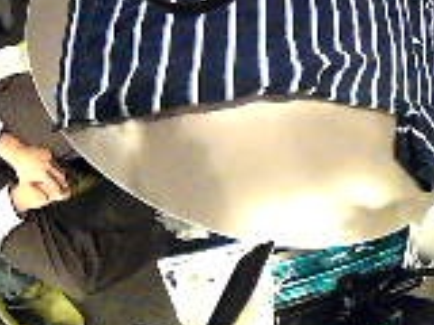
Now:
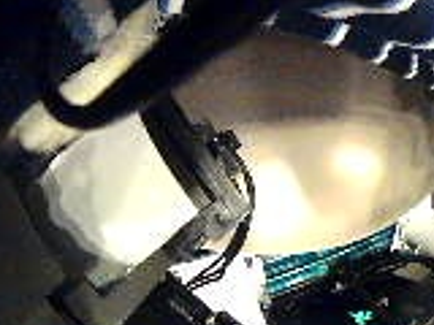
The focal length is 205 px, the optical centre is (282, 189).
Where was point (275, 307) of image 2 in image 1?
[276, 323]
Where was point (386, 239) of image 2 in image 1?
[397, 255]
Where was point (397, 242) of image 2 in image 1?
[409, 258]
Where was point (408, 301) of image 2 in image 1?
[424, 320]
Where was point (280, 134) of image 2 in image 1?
[283, 112]
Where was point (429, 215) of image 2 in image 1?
out of view
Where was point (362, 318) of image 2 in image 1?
out of view
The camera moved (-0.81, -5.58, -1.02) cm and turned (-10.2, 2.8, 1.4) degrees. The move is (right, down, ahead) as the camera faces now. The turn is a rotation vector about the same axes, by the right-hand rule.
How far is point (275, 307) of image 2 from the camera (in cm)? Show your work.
In image 1: (276, 323)
Lens distortion: too large to triangulate
Estimated depth ~ 37.2 cm
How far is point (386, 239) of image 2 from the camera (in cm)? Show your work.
In image 1: (397, 255)
Lens distortion: too large to triangulate
Estimated depth ~ 44.4 cm
